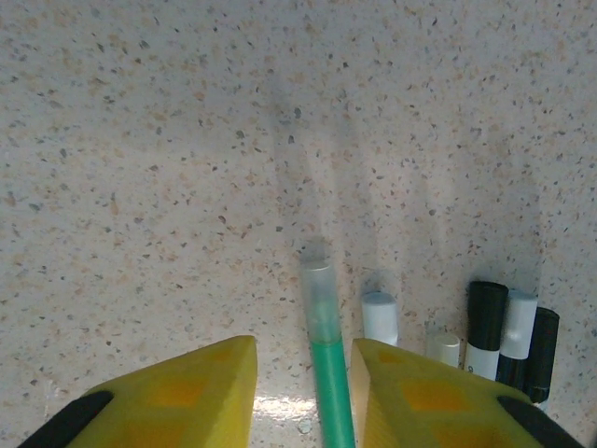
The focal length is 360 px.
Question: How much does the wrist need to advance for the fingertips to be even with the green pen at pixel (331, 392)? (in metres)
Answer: 0.048 m

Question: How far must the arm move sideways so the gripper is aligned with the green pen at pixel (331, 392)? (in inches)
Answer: Right: 0.5 in

